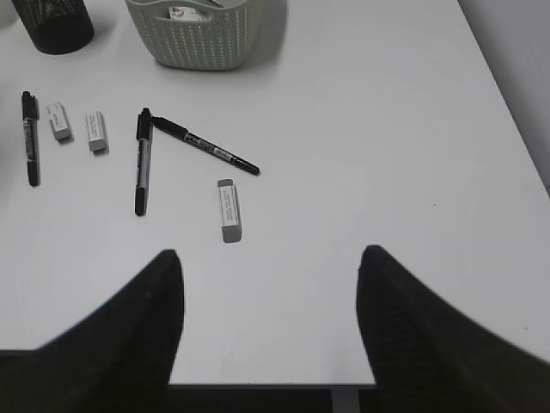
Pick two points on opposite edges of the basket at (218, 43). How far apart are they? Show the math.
True size: about 13.4 cm
Opposite edges: (140, 35), (256, 35)
Apparent size = 256 - 140 = 116 px
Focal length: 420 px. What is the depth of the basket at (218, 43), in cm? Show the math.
Depth = focal length * true size / apparent size = 420 * 13.4 / 116 = 48.5 cm
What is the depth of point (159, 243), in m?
0.383
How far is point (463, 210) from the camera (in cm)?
40.2
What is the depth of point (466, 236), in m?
0.386
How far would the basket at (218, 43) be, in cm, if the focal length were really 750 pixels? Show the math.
Depth = focal length * true size / apparent size = 750 * 13.4 / 116 = 86.6 cm
